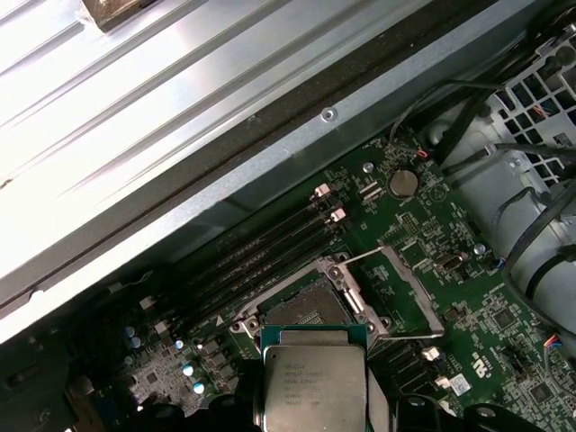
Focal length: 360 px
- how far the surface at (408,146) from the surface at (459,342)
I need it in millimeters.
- Estimated: 149 mm.
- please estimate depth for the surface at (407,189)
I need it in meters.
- 0.259 m or so.
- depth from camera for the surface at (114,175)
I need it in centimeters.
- About 29.3 cm.
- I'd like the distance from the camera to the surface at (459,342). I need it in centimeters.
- It's about 25.8 cm away.
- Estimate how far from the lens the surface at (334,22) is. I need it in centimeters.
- Maybe 29.3 cm.
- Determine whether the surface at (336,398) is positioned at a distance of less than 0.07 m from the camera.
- no
